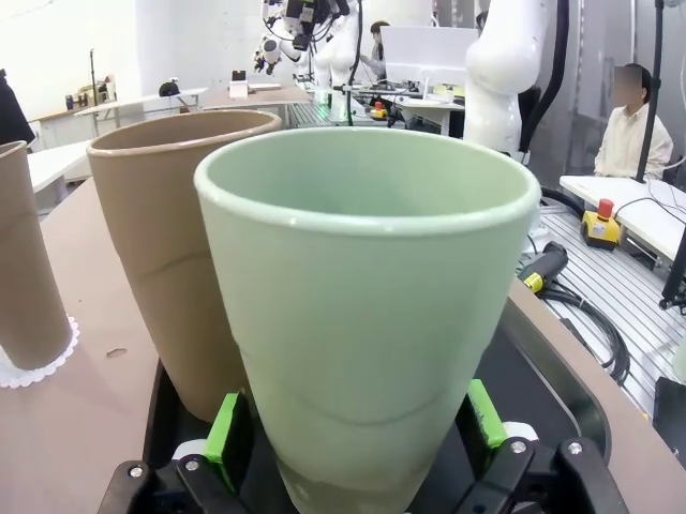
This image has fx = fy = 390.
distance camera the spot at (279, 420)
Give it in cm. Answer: 9 centimeters
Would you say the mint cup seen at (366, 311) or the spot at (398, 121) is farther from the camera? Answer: the spot at (398, 121)
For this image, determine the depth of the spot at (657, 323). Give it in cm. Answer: 49 centimeters
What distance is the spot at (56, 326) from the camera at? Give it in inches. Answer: 9 inches
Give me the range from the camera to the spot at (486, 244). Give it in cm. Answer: 6 centimeters
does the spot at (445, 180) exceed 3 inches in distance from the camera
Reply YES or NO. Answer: YES
